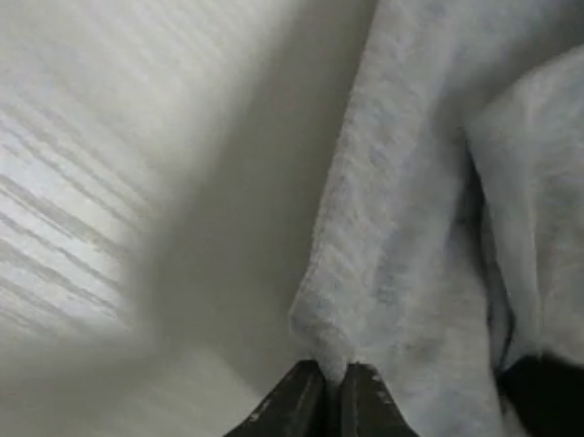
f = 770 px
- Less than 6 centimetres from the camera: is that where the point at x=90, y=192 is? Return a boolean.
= False
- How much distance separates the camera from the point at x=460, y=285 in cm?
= 20.4
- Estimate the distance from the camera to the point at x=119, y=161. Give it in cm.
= 14.7
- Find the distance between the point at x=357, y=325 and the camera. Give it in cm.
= 17.4
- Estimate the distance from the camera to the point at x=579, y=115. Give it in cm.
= 23.1
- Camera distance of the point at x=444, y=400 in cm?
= 19.4
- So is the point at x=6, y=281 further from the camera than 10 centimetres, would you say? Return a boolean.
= True
